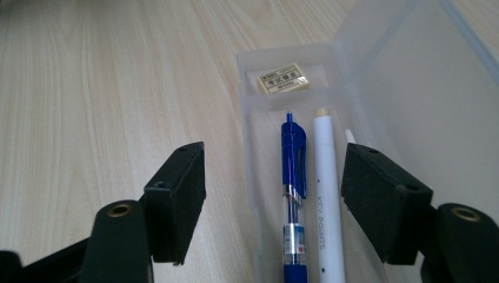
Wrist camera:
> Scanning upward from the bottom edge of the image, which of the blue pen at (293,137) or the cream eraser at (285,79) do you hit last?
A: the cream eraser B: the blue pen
A
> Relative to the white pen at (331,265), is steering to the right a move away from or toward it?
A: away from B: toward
B
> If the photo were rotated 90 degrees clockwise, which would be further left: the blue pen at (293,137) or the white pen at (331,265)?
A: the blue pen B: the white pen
B
